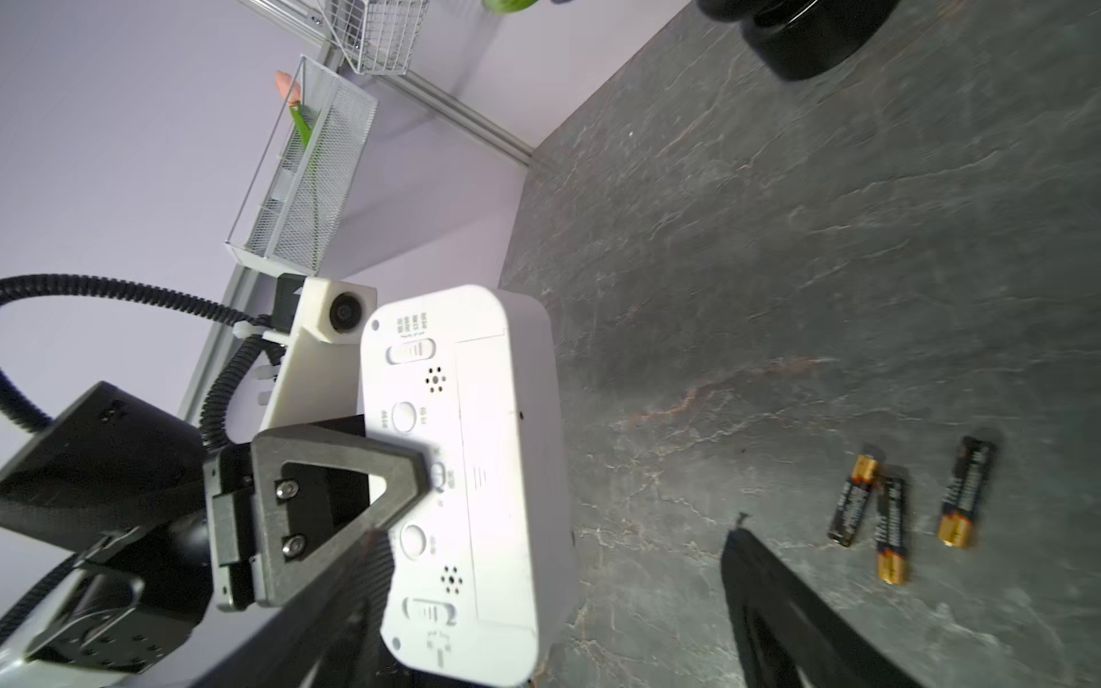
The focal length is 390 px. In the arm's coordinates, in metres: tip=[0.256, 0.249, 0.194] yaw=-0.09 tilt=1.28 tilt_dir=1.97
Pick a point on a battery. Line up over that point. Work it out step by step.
Battery: at (976, 454)
Spot straight below the gripper: (886, 573)
Gap right in the image ≈ 0.048 m
Gap up in the image ≈ 0.040 m
Image right, in the arm's axes = (cos(yaw), sin(yaw)) = (cos(-0.09), sin(-0.09)) = (0.996, -0.090)
Image up, in the arm's axes = (-sin(yaw), cos(yaw)) = (0.090, 0.996)
Move = gap right * image right + gap up * image up = 0.048 * (0.996, -0.090) + 0.040 * (0.090, 0.996) = (0.051, 0.036) m
Goal = tip + move = (0.256, 0.249) + (0.051, 0.036) = (0.307, 0.285) m
Distance to move = sqrt(0.051^2 + 0.036^2) = 0.062 m
Already lined up (within 0.02 m)? 0.062 >= 0.02, so no
